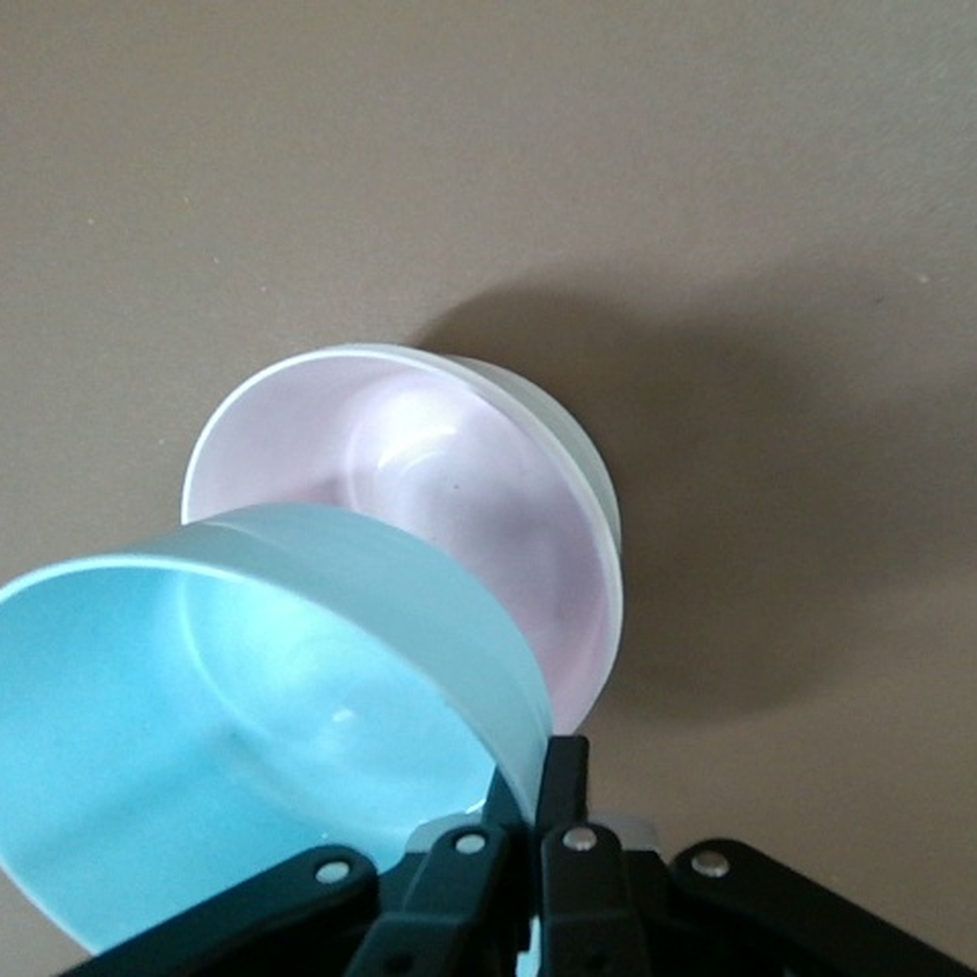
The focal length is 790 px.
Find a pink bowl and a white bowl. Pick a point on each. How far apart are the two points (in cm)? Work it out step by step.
Pink bowl: at (461, 511), depth ≈ 23.0 cm
White bowl: at (577, 454), depth ≈ 21.0 cm
Offset across the image ≈ 3.8 cm
Depth offset = 23.0 - 21.0 = 2.0 cm
Total distance = sqrt(offset across the image^2 + depth offset^2) = sqrt(3.8^2 + 2.0^2) = 4.3 cm
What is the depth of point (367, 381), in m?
0.214
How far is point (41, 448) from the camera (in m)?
0.287
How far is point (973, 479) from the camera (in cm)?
20.1
